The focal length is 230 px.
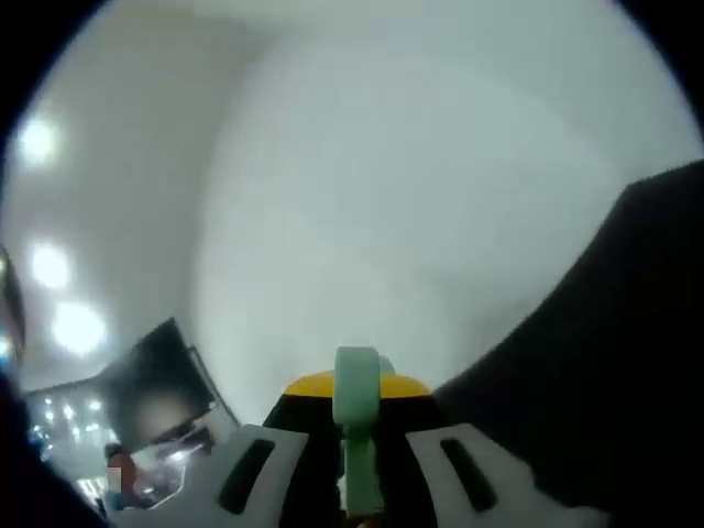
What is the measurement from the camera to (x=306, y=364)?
88.9 cm

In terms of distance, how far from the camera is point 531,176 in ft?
1.195

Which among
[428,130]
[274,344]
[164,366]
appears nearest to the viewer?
[428,130]

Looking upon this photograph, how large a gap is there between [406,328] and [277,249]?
0.538m

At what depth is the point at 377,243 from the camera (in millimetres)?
613

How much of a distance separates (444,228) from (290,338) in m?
0.726

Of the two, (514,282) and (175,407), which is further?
(175,407)

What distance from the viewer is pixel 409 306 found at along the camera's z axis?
1.950 ft

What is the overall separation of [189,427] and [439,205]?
1126 mm

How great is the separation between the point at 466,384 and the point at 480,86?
0.697m

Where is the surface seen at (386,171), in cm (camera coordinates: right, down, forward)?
(9.0, -24.0, 55.8)

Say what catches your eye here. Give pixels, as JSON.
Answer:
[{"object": "green dustpan handle", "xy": [355, 424]}]

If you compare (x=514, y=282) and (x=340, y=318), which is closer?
(x=514, y=282)

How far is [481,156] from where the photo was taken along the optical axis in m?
0.421

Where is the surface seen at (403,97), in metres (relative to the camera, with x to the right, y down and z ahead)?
(0.134, -0.437, 0.481)

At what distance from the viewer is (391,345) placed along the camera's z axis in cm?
64.9

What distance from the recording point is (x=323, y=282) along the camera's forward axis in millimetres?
744

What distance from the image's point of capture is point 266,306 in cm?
94.6
